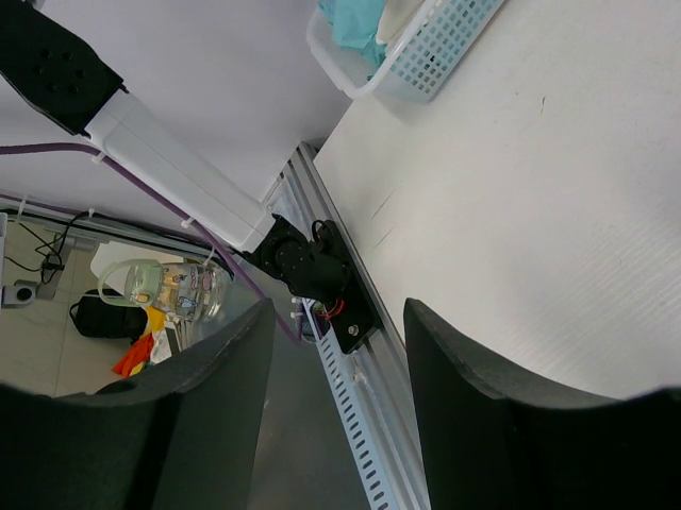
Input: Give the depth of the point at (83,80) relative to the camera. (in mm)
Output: 317mm or so.
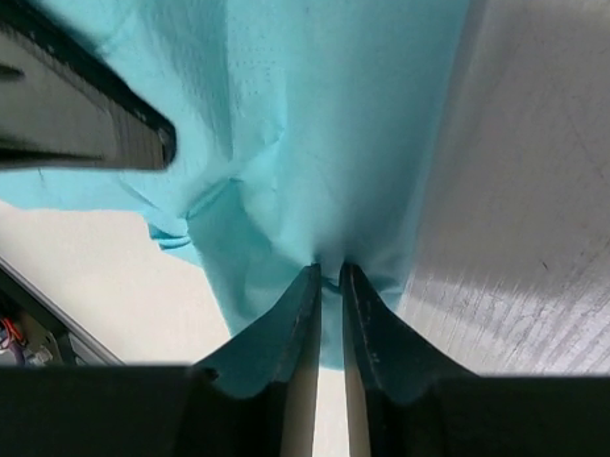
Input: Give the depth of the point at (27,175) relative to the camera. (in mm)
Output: 149mm or so.
